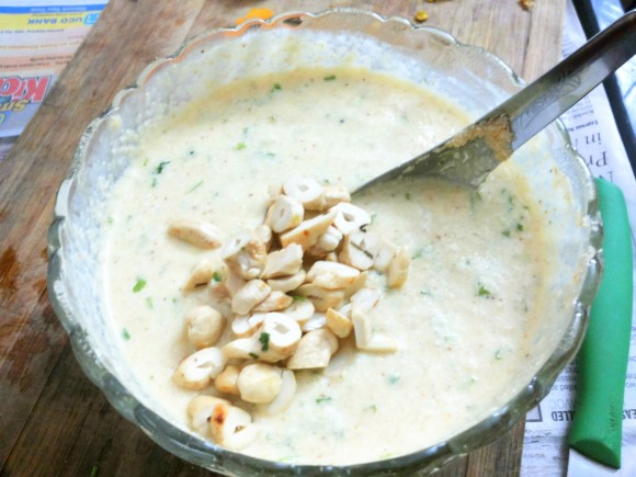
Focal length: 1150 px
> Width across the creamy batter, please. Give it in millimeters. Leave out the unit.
163
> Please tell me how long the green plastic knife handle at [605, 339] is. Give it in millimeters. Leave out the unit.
101
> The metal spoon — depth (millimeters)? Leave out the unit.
412
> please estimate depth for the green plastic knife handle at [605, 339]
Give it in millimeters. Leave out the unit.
431
